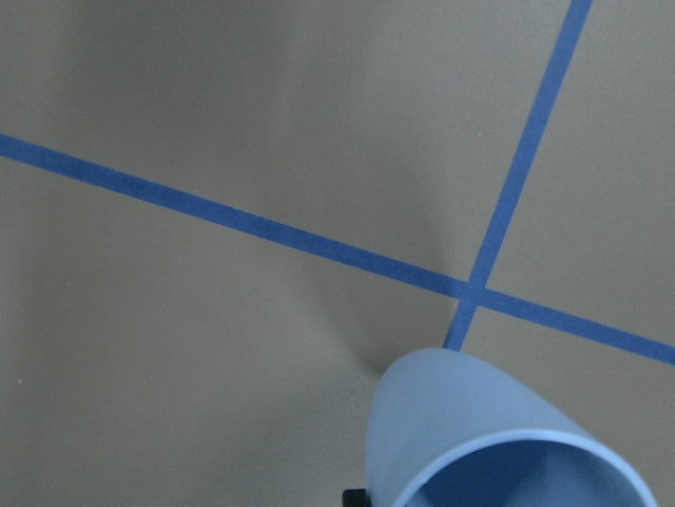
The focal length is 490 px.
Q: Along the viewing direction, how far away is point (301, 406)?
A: It's roughly 26.0 cm from the lens.
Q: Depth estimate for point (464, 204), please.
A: Somewhere near 24.4 cm.
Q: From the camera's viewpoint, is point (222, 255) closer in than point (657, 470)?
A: Yes
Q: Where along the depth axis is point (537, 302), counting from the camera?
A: 25.7 cm.
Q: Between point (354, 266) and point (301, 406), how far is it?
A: Estimated: 8.0 cm.
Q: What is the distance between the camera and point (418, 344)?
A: 25.7 cm.
